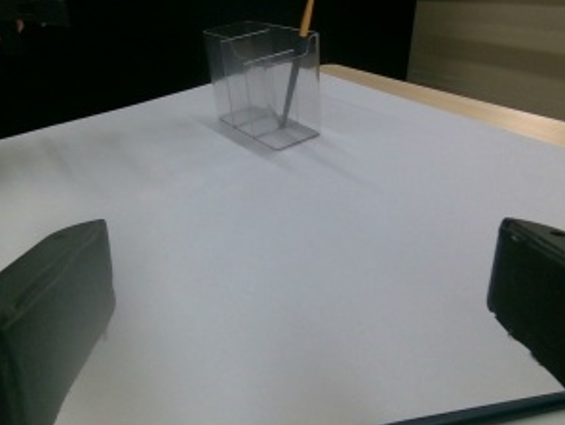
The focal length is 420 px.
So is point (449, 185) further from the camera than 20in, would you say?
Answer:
No.
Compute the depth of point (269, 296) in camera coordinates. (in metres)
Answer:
~0.249m.
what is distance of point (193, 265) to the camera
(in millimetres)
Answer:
~277mm.
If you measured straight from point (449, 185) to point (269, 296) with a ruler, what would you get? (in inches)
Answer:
~7.0in.
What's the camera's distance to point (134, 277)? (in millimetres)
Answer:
~272mm.
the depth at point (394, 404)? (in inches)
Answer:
~7.4in.
